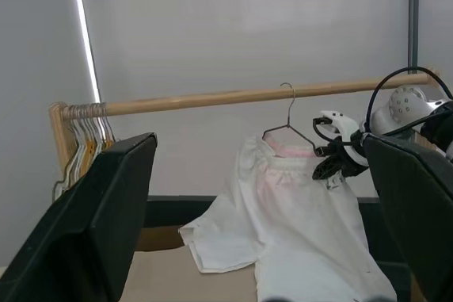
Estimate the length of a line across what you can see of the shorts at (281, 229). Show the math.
Physical span ≈ 37.7 cm
Edge pixels: (226, 188), (371, 296)
Apparent span = sqrt((371 - 226)^2 + (296 - 188)^2) = 181 px
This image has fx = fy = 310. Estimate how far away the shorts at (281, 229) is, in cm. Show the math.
Distance = focal length * physical span / apparent span = 310 * 37.7 / 181 = 64.6 cm
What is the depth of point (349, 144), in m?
0.459
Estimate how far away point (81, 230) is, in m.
0.060
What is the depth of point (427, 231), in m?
0.073
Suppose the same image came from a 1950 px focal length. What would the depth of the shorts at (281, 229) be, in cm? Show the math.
Distance = focal length * physical span / apparent span = 1950 * 37.7 / 181 = 406.2 cm
